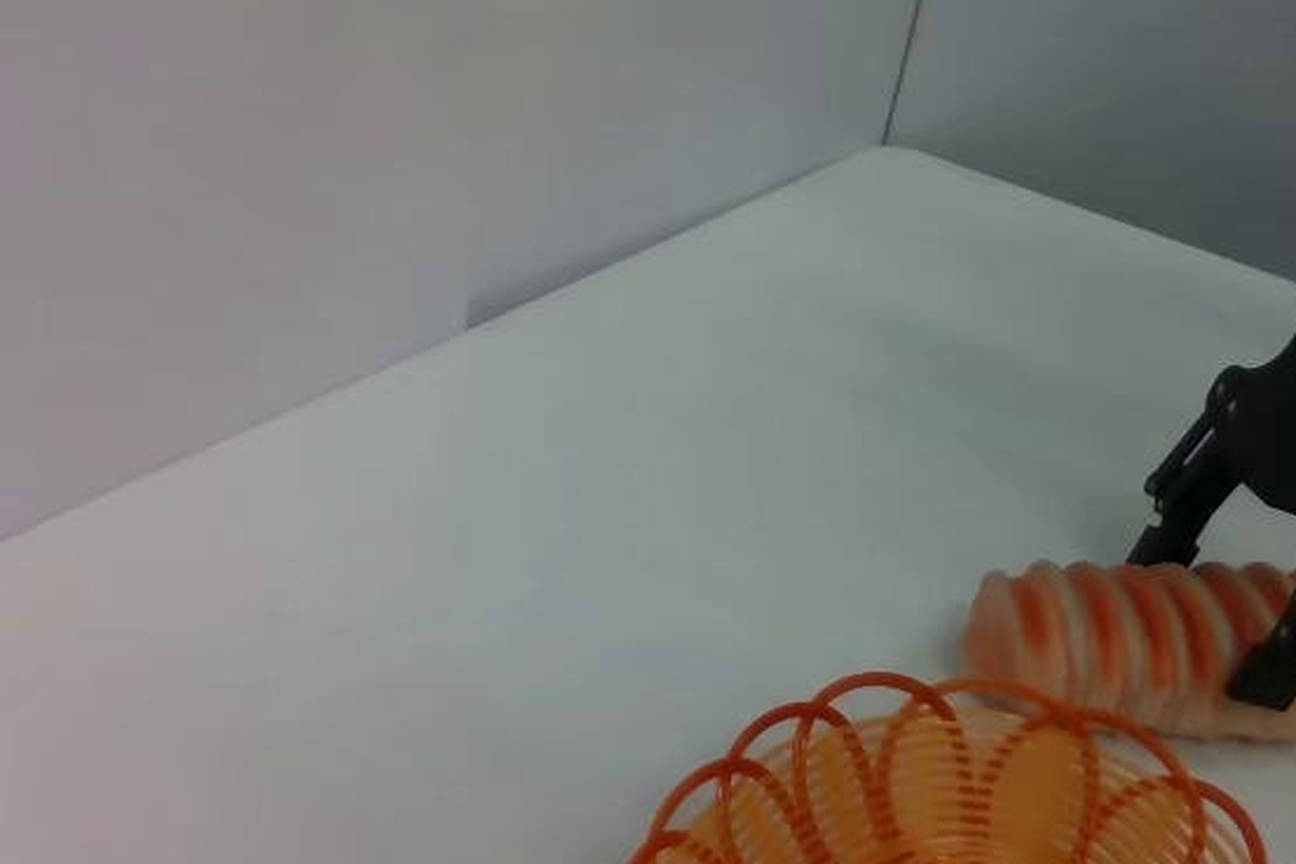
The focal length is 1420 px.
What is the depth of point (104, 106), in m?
0.403
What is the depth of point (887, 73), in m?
0.839
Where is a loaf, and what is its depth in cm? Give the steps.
Pixel: (1102, 635)
Edges: (1185, 570), (1185, 738)
Span in the image = 738 - 570 = 168 px
True span: about 5.3 cm
Depth = focal length * true span / span in the image = 1420 * 5.3 / 168 = 44.8 cm
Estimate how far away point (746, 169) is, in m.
0.746
